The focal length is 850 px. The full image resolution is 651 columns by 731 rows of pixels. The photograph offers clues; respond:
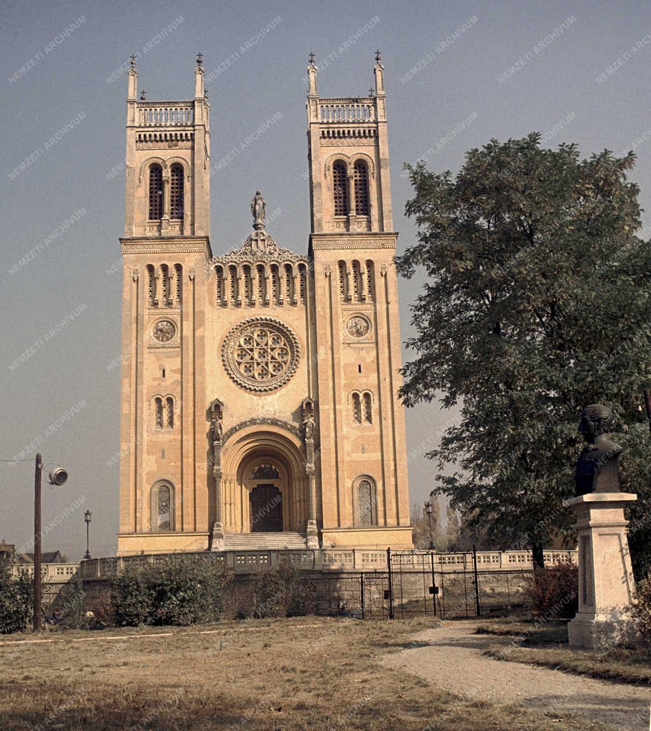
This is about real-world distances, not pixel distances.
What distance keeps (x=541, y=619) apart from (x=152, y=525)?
84.3 feet

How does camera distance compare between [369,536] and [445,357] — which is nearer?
[445,357]

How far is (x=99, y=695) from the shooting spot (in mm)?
10617

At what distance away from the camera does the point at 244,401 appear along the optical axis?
4300 centimetres

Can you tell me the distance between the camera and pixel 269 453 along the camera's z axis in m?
44.2

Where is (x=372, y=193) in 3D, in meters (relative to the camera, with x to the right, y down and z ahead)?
(2.50, -9.23, 45.47)

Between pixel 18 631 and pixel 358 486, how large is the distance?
1944 centimetres

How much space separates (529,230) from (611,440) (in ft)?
23.9

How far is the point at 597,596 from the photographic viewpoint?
43.1 ft

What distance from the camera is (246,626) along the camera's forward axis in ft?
73.1

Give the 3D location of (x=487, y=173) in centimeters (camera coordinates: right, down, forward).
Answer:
(393, -466, 2055)

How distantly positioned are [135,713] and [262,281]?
36.4m

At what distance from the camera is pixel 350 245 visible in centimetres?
4428

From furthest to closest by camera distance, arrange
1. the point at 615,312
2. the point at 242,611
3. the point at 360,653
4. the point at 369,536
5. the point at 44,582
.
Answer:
the point at 369,536
the point at 44,582
the point at 242,611
the point at 615,312
the point at 360,653

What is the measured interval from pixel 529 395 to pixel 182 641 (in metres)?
9.19

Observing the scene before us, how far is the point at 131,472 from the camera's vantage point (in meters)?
41.1

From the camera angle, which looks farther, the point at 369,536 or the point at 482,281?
the point at 369,536

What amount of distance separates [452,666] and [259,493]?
107 feet

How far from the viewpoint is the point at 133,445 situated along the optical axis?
41.4m

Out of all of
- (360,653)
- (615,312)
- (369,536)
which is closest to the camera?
(360,653)

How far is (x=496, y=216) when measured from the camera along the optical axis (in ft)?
67.9

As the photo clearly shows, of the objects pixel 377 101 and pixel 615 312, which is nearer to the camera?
pixel 615 312

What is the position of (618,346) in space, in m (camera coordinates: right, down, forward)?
(6.22, -0.40, 18.00)
